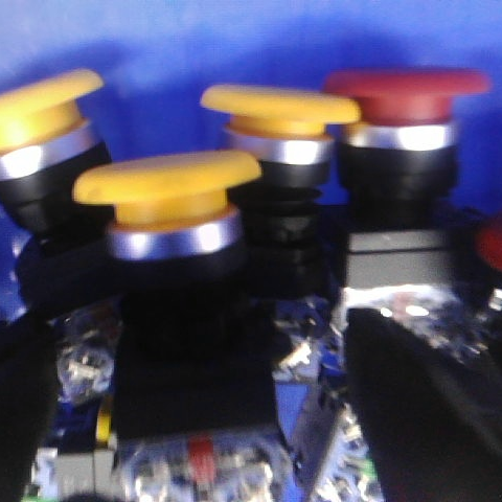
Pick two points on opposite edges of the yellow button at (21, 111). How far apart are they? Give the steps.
True span ≈ 1.0 cm
Edges: (14, 90), (32, 143)
Apparent span = sqrt((32 - 14)^2 + (143 - 90)^2) = 56 px
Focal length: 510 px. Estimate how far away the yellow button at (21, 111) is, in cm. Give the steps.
Depth = focal length * true span / apparent span = 510 * 1.0 / 56 = 9.1 cm
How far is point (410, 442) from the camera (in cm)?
8.6
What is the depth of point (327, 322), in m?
0.112
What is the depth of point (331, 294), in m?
0.113
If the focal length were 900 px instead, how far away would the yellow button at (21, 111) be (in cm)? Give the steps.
Depth = focal length * true span / apparent span = 900 * 1.0 / 56 = 16.1 cm
